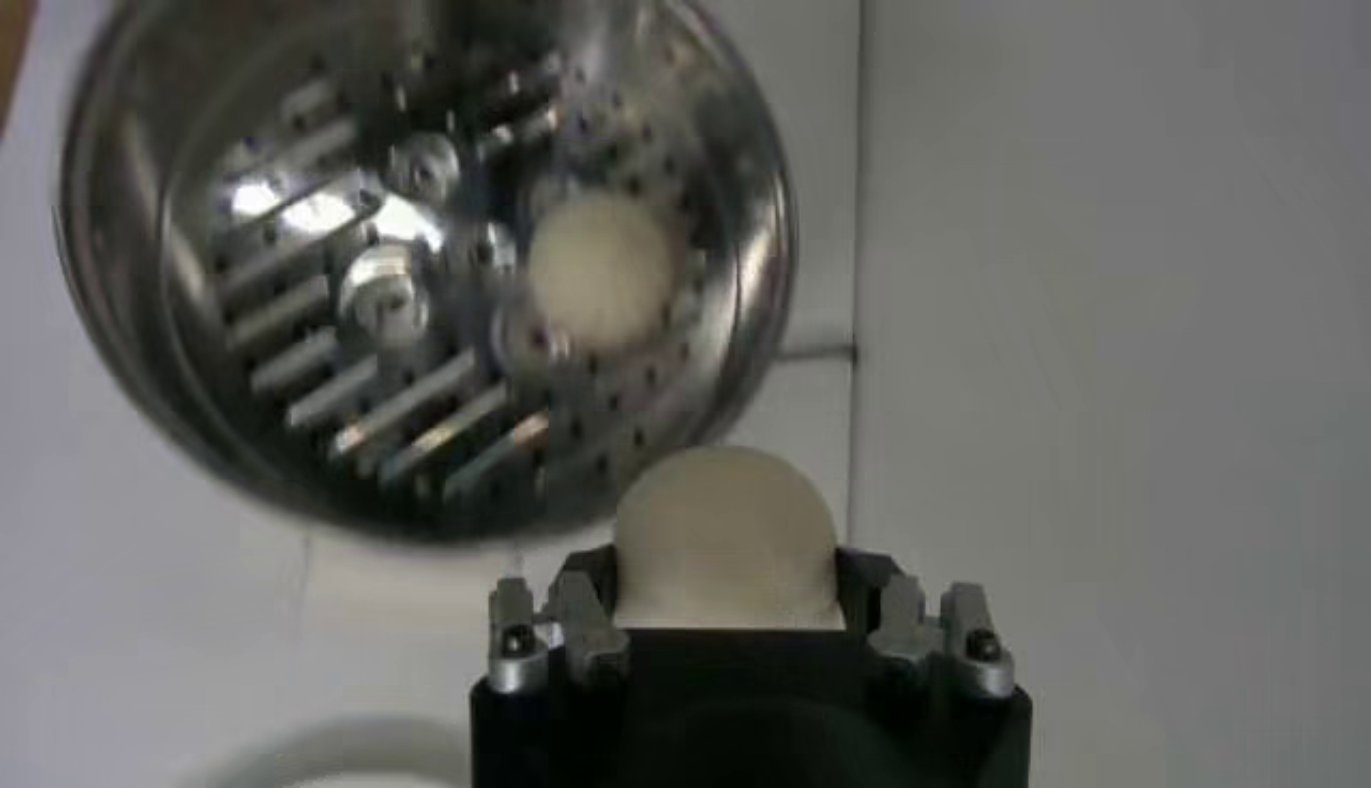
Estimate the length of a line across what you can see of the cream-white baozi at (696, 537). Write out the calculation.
True span ≈ 7.1 cm
Edges: (615, 537), (836, 537)
Span in the image = 836 − 615 = 221 px
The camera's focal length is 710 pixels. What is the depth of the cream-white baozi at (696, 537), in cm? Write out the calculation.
Distance = focal length × true span ÷ span in the image = 710 × 7.1 ÷ 221 = 22.8 cm
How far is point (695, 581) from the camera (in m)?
0.22
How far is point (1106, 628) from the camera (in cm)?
62.3
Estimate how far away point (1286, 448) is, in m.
0.72
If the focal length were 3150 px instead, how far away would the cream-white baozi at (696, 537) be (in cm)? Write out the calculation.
Distance = focal length × true span ÷ span in the image = 3150 × 7.1 ÷ 221 = 101.2 cm
